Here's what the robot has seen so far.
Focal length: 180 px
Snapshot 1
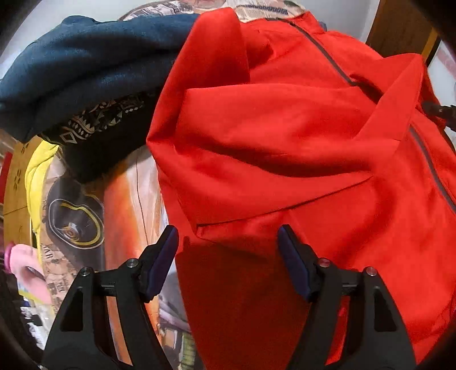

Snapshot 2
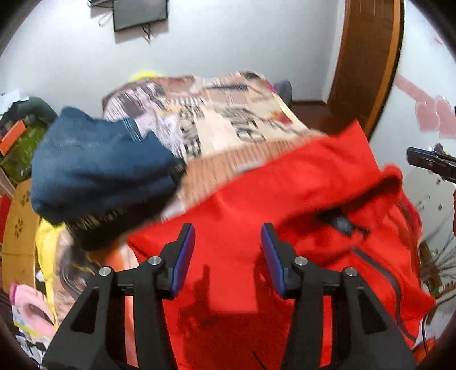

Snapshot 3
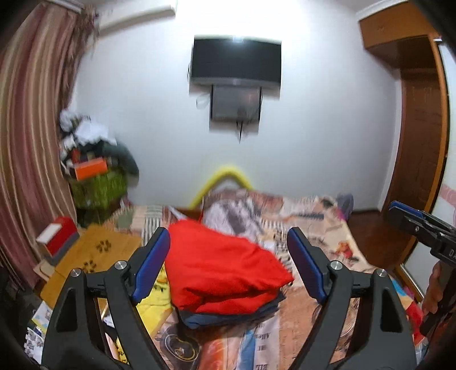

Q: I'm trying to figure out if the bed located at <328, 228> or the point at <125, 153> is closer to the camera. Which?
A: The bed located at <328, 228>
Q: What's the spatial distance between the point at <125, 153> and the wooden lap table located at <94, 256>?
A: 95 centimetres
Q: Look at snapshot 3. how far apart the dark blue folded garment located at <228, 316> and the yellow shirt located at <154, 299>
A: 22 centimetres
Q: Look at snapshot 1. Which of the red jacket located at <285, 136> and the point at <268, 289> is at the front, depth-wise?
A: The point at <268, 289>
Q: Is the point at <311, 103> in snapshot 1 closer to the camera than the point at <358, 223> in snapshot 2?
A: Yes
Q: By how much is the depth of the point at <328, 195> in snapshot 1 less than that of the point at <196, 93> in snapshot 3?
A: 113 centimetres
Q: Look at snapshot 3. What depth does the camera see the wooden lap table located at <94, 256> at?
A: 50 centimetres
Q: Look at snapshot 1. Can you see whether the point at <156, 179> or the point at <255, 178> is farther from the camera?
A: The point at <156, 179>
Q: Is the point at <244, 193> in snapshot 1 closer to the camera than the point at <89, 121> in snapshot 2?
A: Yes
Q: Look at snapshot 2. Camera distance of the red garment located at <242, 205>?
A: 24 centimetres
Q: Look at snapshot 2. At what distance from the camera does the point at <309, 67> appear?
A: 148 centimetres
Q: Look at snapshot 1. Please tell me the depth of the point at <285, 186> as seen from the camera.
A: 12 centimetres
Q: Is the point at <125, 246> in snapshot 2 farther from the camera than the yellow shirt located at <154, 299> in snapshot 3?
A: No
